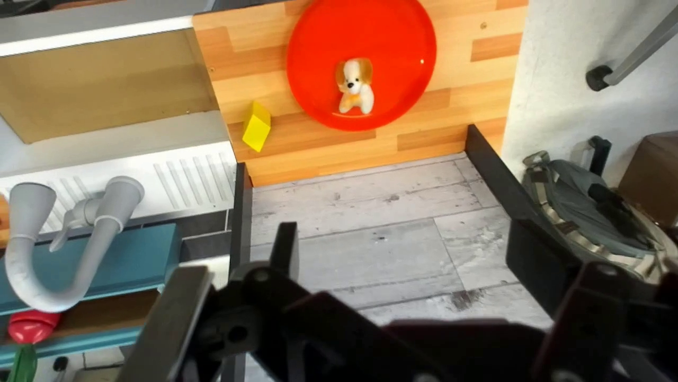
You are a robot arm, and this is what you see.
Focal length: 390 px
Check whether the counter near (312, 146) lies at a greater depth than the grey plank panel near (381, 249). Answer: yes
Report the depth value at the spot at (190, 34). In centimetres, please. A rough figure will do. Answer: 50 centimetres
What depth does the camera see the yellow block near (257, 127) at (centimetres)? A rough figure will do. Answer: 49 centimetres
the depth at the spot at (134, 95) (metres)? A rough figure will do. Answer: 0.55 metres
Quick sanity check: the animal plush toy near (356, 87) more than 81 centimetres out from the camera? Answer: no
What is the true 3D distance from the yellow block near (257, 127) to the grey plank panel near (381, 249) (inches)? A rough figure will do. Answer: 8 inches
